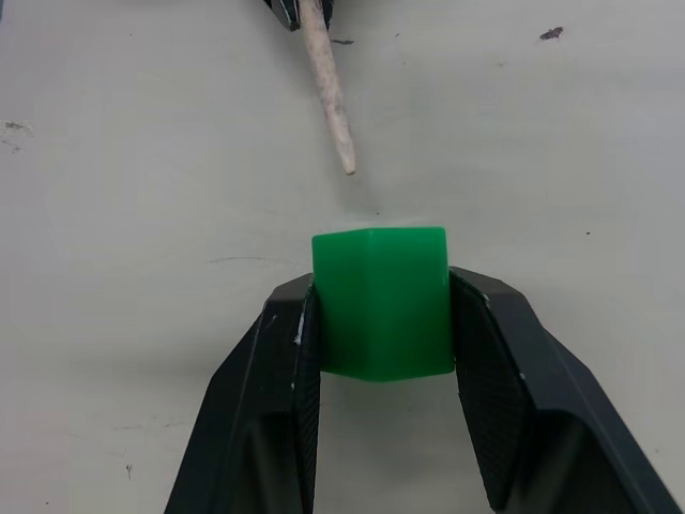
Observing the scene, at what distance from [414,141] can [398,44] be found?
1.20 inches

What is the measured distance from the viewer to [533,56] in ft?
0.40

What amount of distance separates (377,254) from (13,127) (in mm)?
115

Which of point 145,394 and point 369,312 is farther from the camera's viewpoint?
point 145,394

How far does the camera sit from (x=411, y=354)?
0.08 m

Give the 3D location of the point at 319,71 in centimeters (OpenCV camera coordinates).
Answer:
(-0.6, -4.6, 10.6)

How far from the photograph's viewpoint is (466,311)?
7.9 cm

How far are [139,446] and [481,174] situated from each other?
112mm

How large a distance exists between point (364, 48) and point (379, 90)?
0.045 feet

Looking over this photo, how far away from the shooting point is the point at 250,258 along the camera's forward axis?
0.11m

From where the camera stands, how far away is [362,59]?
0.12 meters

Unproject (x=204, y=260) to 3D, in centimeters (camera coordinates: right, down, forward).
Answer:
(-3.6, 0.2, 11.0)

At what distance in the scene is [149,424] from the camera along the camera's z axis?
0.10 meters

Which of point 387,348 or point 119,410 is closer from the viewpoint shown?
point 387,348

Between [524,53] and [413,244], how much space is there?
0.256 ft

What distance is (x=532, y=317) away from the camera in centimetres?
7.0

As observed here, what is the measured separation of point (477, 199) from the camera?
11.1cm

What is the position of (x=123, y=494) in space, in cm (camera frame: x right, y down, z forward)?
(-5.4, 5.9, 10.2)

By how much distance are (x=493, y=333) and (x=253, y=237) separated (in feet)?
0.22

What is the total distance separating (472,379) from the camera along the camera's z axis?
7.7cm

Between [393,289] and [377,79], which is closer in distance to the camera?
[393,289]
